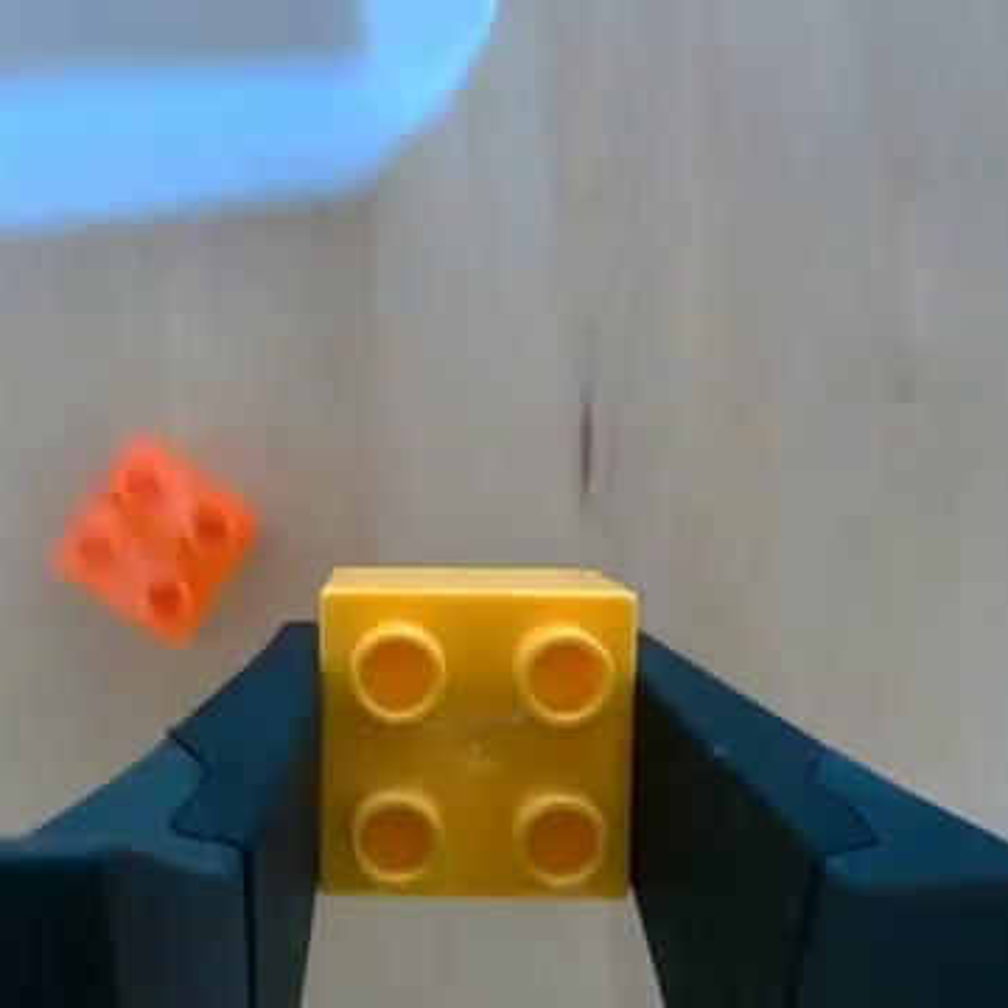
would the orange block seen at (158, 541) travel farther from the camera or closer to it on its way to the yellow block seen at (480, 659)?
Answer:
Closer
in the frame, does the orange block seen at (158, 541) sit left or right of the yellow block seen at (480, 659)?
Answer:
Left
Does the orange block seen at (158, 541) measure over 1.8 inches across?
Answer:
No
